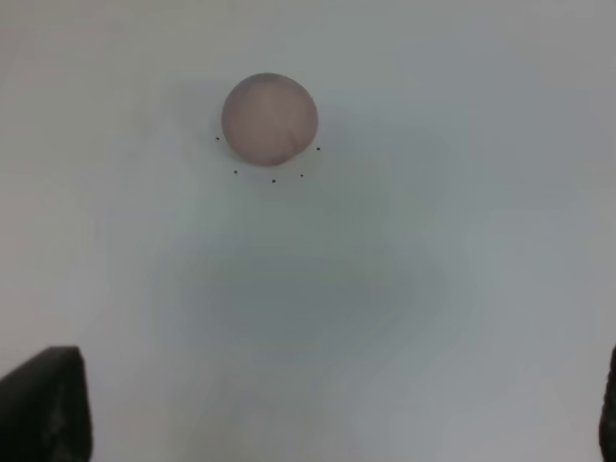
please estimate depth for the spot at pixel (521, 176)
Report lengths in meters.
0.452

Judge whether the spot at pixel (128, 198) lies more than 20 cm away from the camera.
yes

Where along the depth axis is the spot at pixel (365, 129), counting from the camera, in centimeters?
47.7

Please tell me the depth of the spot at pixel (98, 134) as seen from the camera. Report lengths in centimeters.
46.8

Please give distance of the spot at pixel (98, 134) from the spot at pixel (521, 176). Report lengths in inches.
11.2

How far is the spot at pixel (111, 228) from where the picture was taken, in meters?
0.417

